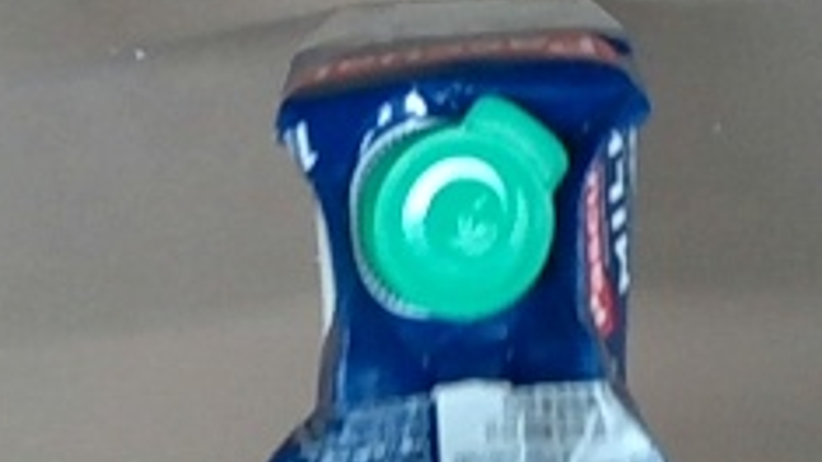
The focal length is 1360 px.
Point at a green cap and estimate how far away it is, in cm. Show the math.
Location: (452, 201)
Edge pixels: (435, 317), (474, 107)
Size in pixels = sqrt((474 - 435)^2 + (317 - 107)^2) = 214 px
Actual size ≈ 3.4 cm
Distance from the camera = focal length * actual size / size in pixels = 1360 * 3.4 / 214 = 21.6 cm
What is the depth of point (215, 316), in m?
0.426
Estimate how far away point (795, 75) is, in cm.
40.1
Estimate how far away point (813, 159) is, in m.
0.408
